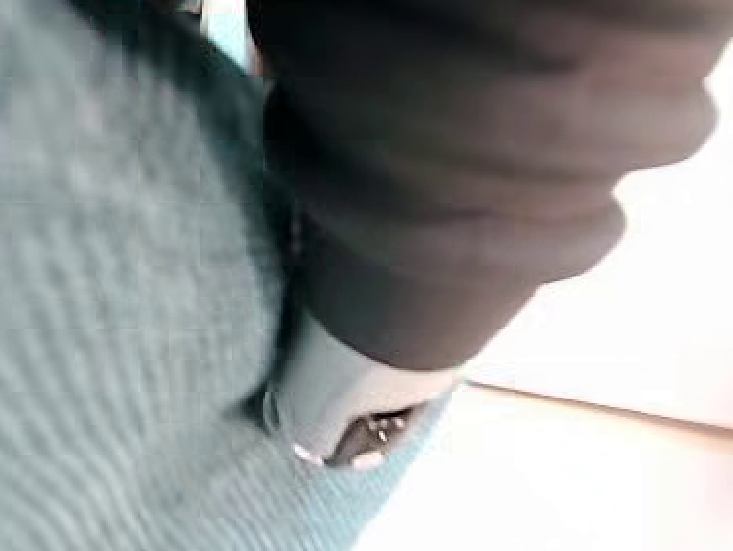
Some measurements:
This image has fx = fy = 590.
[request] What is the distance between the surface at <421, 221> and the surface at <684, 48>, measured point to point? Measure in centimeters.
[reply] approximately 4.0 cm
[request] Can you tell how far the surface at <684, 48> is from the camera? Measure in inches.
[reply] approximately 3.3 in
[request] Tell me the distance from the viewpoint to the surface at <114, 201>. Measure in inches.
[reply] approximately 3.2 in
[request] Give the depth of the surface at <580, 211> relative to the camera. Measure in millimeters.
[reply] approximately 96 mm
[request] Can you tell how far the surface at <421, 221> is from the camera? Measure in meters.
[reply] approximately 0.078 m
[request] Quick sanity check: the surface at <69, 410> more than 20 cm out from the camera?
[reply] no
